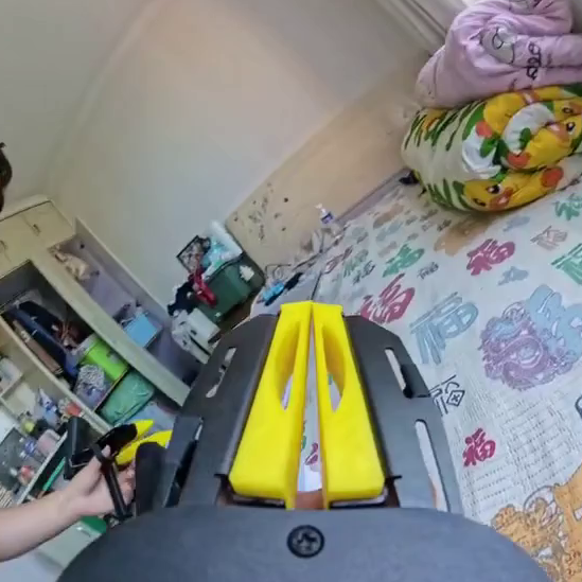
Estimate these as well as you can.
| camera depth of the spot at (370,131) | 96.9 in |
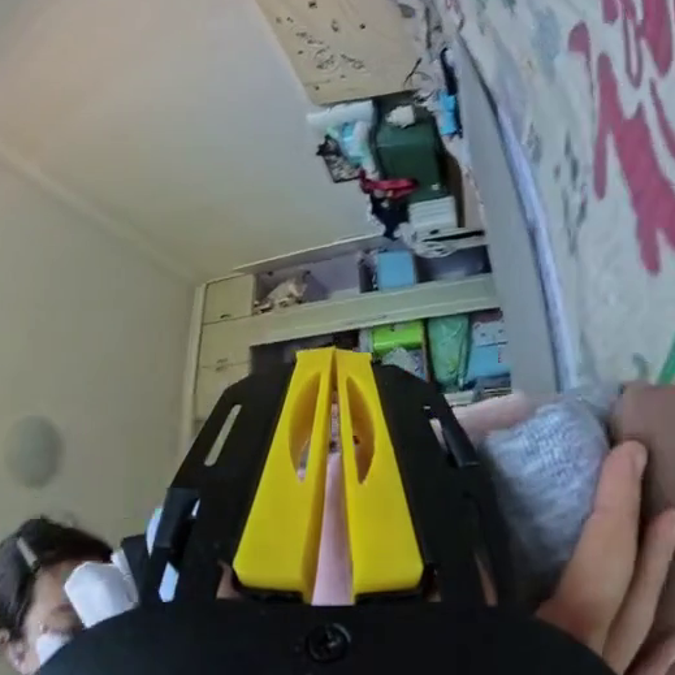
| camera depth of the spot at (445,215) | 99.0 in |
